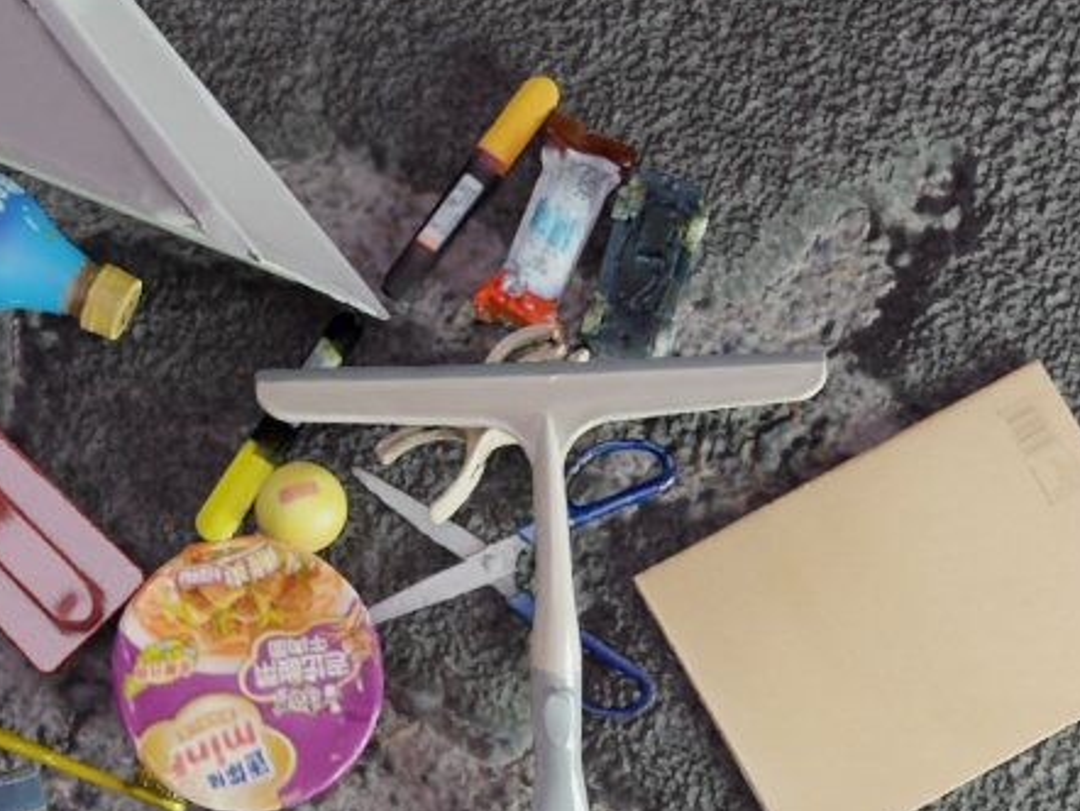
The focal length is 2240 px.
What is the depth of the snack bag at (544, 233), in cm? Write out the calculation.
Edges: (596, 133), (501, 326)
Actual span ≈ 9.7 cm
Apparent span = √((596 - 501)² + (326 - 133)²) = 215 px
Depth = focal length · actual span / apparent span = 2240 · 9.7 / 215 = 101.1 cm
